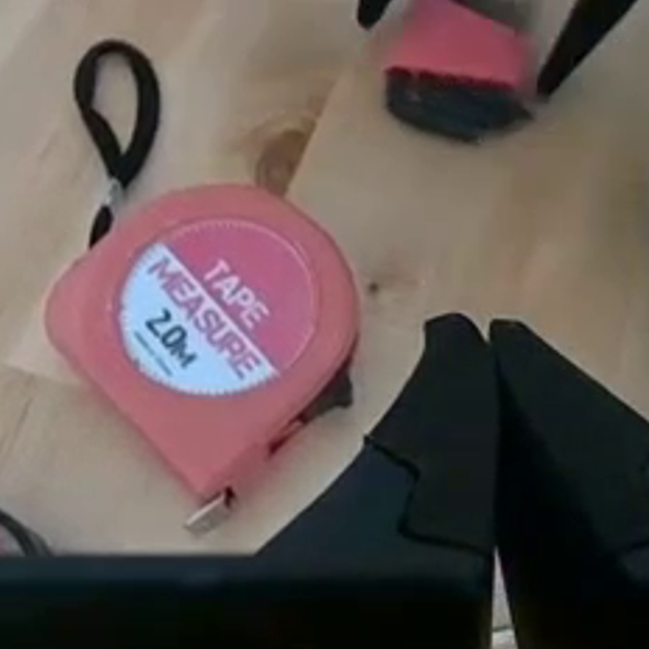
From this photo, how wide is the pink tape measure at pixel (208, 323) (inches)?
I'd say 2.2 in.
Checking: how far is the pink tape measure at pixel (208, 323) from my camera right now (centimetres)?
18.6 cm from the camera.
